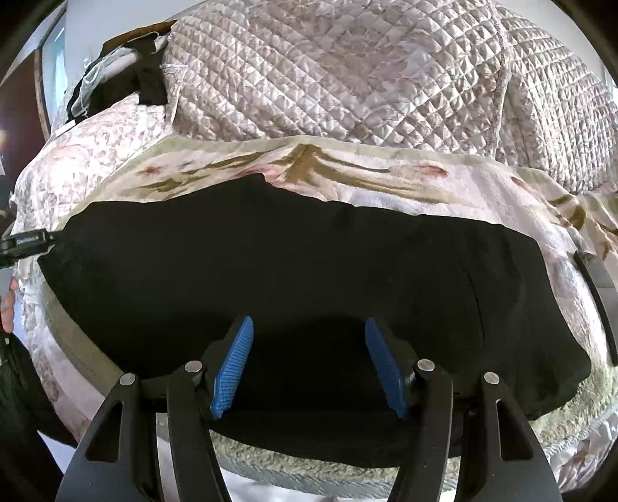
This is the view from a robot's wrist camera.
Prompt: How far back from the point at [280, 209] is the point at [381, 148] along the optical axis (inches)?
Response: 7.3 in

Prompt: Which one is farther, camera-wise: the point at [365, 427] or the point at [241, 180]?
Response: The point at [241, 180]

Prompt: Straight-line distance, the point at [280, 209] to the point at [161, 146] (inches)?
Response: 18.0 in

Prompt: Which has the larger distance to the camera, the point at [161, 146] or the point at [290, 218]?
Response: The point at [161, 146]

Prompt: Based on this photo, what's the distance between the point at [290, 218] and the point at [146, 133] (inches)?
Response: 20.6 in

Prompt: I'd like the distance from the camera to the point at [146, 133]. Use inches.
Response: 16.8 in

